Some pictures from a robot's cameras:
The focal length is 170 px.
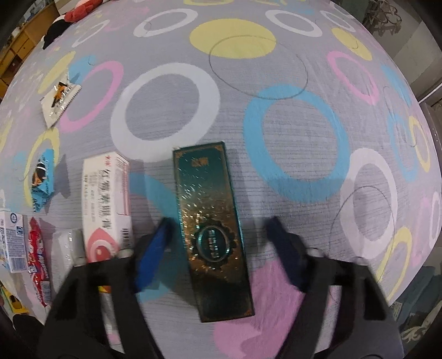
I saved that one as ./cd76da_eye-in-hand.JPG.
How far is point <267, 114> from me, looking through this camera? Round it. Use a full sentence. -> The camera is separated from point <267, 114> by 13 centimeters.
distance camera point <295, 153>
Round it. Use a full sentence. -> The estimated depth of point <295, 153> from the camera is 12 centimeters.
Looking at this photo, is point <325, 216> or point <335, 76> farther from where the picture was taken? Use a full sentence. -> Measured from the camera, the farther of point <325, 216> and point <335, 76> is point <335, 76>.
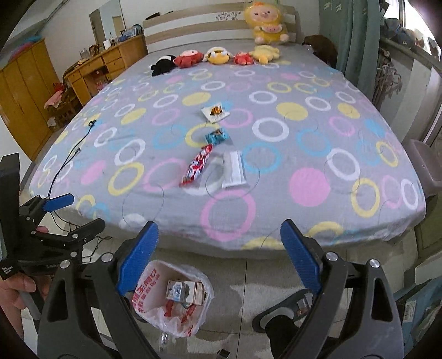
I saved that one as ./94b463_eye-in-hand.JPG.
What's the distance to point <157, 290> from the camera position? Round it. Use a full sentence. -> As far as I can tell, point <157, 290> is 50 centimeters from the camera.
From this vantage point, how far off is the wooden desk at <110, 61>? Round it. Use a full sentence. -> From the lens, the wooden desk at <110, 61> is about 128 centimeters away.
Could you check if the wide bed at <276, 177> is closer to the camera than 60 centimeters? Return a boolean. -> true
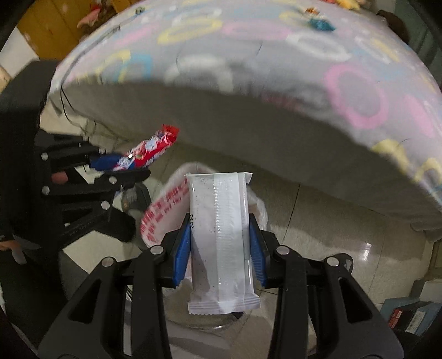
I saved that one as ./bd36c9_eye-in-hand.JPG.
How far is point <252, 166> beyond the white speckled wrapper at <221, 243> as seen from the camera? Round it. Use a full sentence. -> The difference in camera distance, point <252, 166> minus the white speckled wrapper at <221, 243>, is 50 centimeters.
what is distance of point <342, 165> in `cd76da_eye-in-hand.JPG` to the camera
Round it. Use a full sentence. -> As far as I can tell, point <342, 165> in `cd76da_eye-in-hand.JPG` is 12 centimeters from the camera.
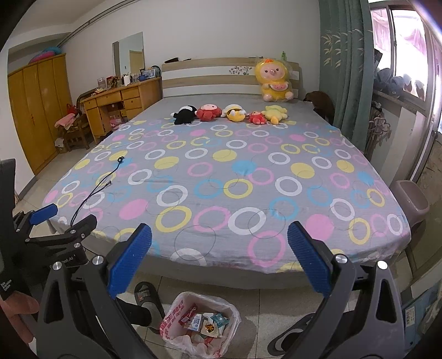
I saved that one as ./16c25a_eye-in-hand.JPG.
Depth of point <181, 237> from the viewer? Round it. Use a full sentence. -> Relative to the camera, point <181, 237> sits at a depth of 43 centimeters.
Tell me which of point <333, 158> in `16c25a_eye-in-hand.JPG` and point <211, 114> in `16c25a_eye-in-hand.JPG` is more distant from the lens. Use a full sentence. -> When point <333, 158> in `16c25a_eye-in-hand.JPG` and point <211, 114> in `16c25a_eye-in-hand.JPG` are compared by camera distance, the farther is point <211, 114> in `16c25a_eye-in-hand.JPG`.
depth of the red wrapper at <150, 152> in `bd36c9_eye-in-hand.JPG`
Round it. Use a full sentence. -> The red wrapper at <150, 152> in `bd36c9_eye-in-hand.JPG` lies at roughly 15 centimeters from the camera.
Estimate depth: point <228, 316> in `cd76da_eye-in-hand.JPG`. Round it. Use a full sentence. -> From where the picture was taken, point <228, 316> in `cd76da_eye-in-hand.JPG` is about 8 centimeters away.
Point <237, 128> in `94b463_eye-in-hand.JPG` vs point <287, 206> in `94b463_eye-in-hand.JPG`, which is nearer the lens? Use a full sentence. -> Of point <237, 128> in `94b463_eye-in-hand.JPG` and point <287, 206> in `94b463_eye-in-hand.JPG`, the one in front from the camera's view is point <287, 206> in `94b463_eye-in-hand.JPG`.
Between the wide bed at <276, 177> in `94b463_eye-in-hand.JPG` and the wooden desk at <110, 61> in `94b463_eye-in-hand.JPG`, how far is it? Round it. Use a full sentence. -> distance from the wooden desk at <110, 61> in `94b463_eye-in-hand.JPG` to the wide bed at <276, 177> in `94b463_eye-in-hand.JPG` is roughly 213 centimeters
